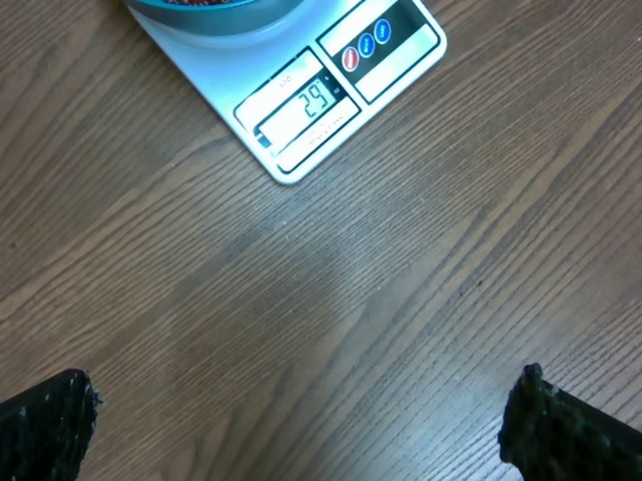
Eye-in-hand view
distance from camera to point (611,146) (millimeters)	316
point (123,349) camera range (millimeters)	296
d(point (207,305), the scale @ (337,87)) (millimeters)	172
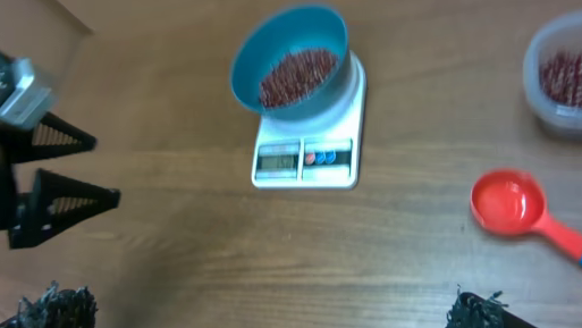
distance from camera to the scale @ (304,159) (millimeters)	501
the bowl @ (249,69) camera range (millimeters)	531
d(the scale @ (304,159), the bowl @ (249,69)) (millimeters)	154
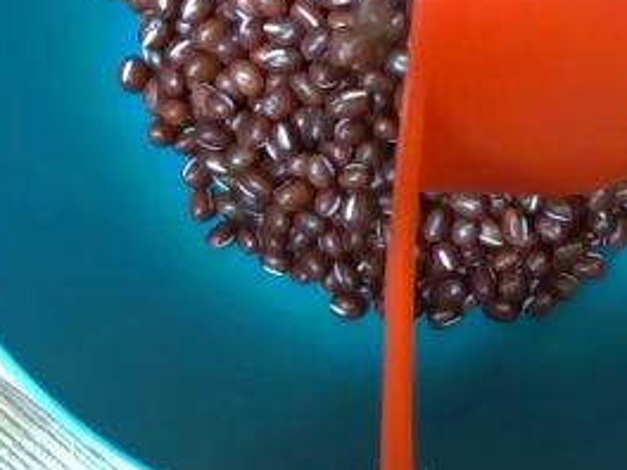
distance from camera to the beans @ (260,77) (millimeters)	163
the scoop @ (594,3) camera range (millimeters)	81
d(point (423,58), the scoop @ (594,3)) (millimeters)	20
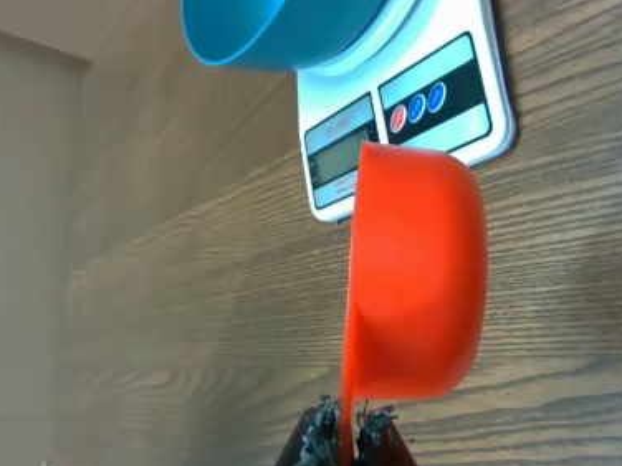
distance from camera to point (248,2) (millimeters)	368
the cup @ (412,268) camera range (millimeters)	92
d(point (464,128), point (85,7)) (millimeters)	750
